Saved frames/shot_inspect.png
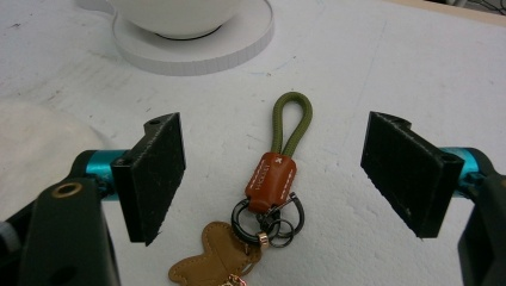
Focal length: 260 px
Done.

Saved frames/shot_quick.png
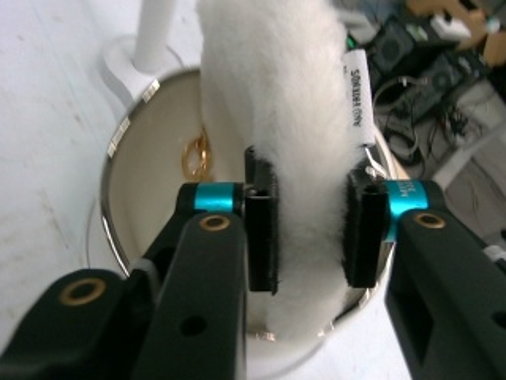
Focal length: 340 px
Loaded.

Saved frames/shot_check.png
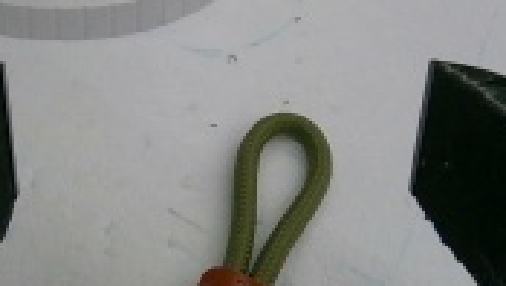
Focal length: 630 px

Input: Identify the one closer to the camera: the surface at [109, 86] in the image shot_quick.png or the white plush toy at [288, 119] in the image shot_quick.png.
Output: the white plush toy at [288, 119] in the image shot_quick.png
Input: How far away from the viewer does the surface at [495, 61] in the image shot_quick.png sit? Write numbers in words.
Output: seventy-seven inches
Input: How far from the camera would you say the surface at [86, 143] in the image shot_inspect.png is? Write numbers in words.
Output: seven inches
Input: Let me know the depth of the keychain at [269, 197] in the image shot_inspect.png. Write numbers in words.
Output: six inches
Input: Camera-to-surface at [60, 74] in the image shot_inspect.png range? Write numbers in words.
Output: nine inches
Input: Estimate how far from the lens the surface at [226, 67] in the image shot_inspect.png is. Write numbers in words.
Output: nine inches
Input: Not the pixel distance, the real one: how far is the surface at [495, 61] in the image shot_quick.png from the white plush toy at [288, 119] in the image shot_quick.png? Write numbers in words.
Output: ninety-seven inches
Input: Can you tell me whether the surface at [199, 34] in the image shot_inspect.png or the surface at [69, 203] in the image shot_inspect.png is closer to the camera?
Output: the surface at [69, 203] in the image shot_inspect.png
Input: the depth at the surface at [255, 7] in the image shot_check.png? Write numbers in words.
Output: ten inches
